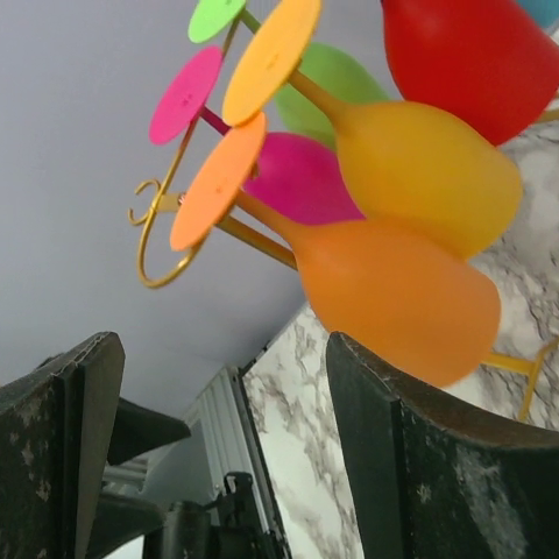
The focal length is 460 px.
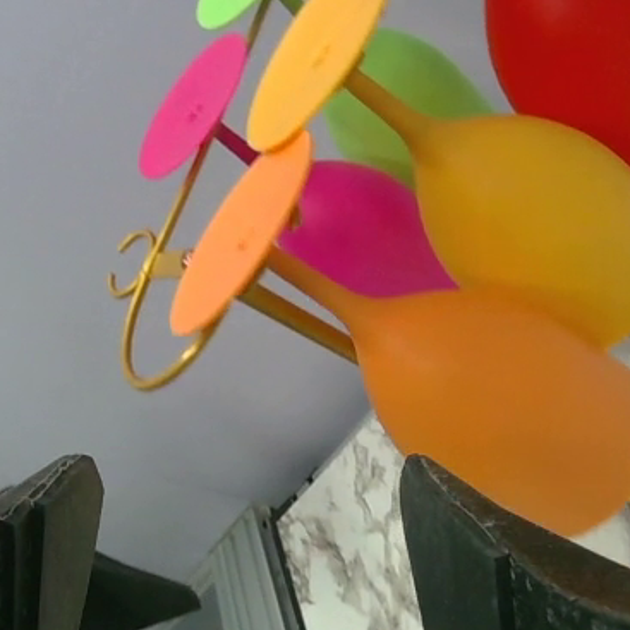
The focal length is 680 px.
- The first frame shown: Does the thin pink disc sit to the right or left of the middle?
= left
